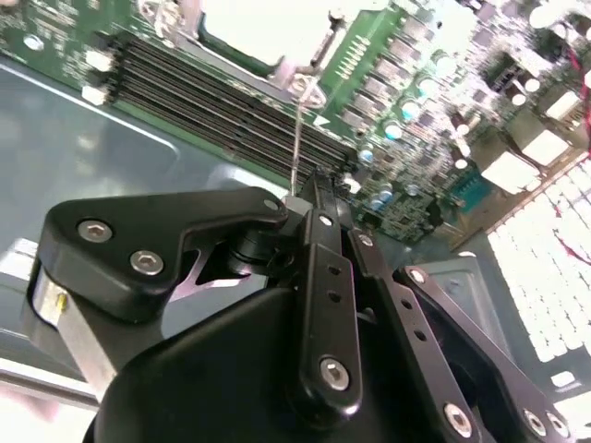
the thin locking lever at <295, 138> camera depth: 21.5 centimetres
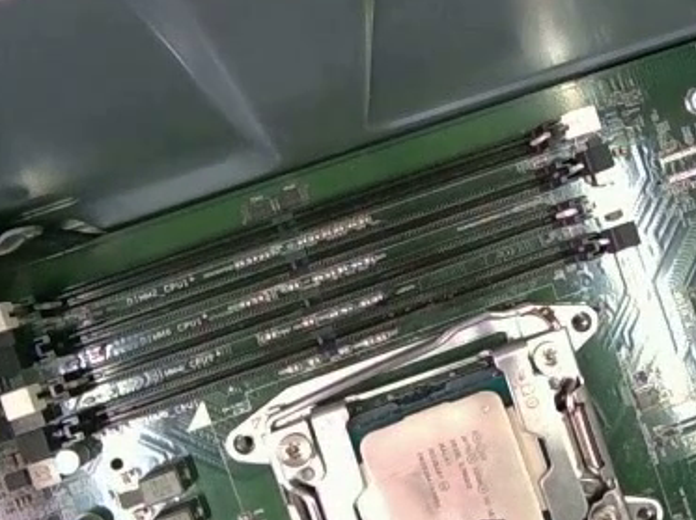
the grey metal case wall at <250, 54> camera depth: 10.8 centimetres
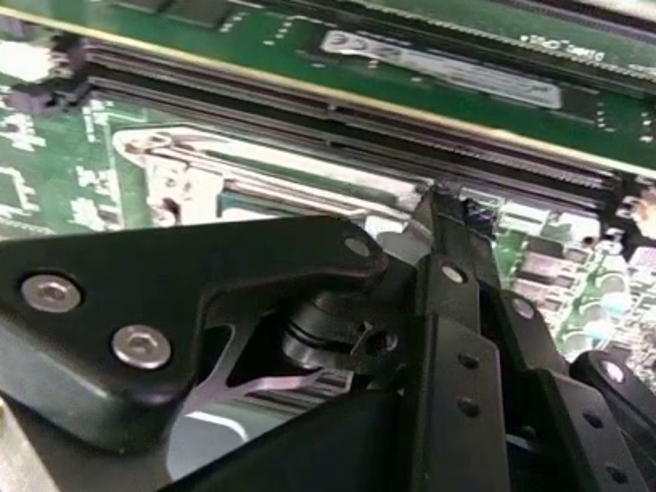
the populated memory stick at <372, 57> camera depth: 12.5 centimetres
